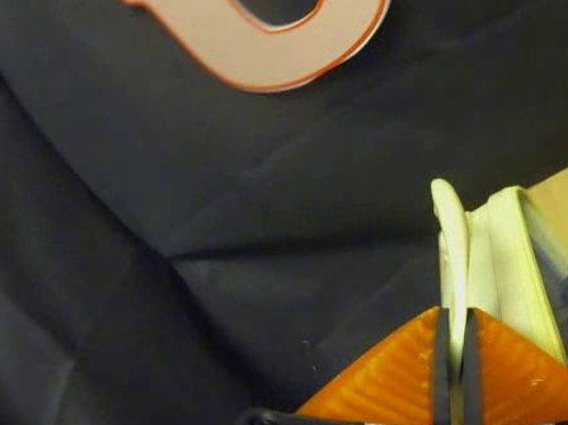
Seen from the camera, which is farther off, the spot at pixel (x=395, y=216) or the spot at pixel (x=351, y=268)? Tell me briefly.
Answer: The spot at pixel (x=351, y=268) is further away.
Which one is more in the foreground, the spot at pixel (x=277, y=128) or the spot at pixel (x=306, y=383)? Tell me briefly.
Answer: The spot at pixel (x=277, y=128), it seems.
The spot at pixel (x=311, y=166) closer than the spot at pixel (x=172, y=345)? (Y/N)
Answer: Y
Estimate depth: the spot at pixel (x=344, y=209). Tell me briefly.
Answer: Maybe 0.636 meters.
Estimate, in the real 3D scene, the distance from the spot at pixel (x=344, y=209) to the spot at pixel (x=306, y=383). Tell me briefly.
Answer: Estimated: 0.485 meters.
